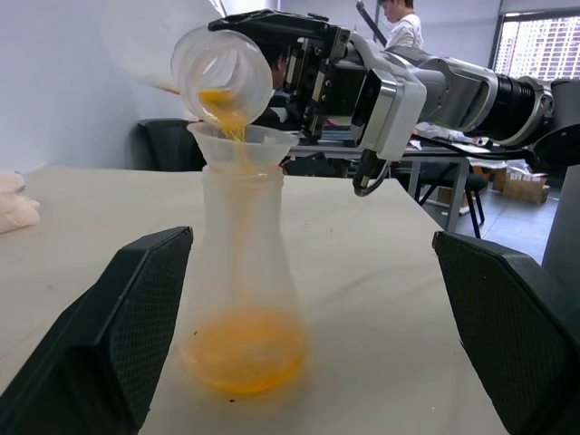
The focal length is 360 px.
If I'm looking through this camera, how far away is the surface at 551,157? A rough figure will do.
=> ~12 inches
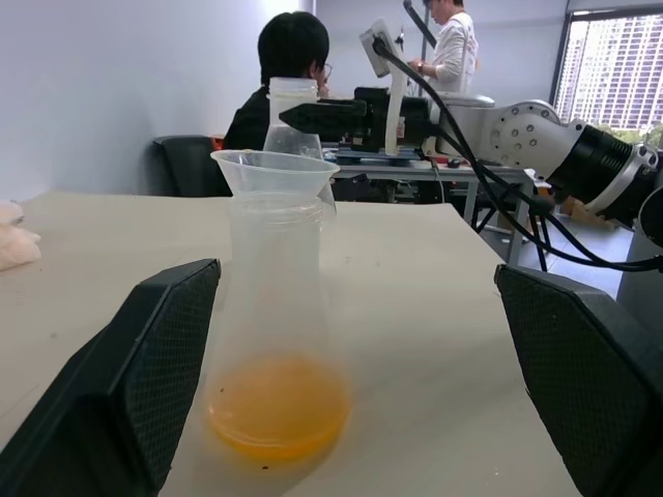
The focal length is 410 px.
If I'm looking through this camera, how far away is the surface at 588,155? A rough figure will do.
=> ~12 inches
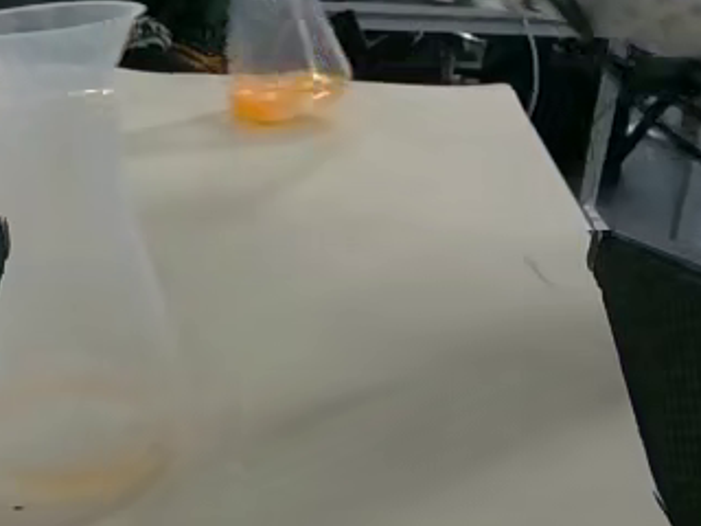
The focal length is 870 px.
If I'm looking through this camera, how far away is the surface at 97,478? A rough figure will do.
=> ~10 inches
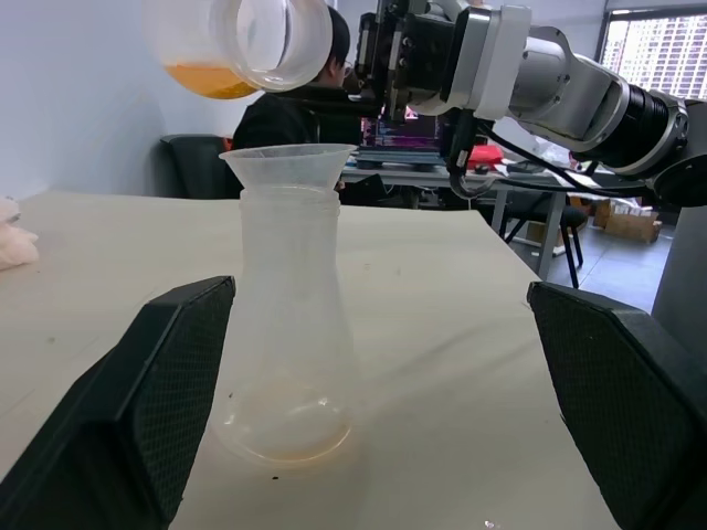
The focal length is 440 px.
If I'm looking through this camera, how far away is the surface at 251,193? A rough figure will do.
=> ~7 inches
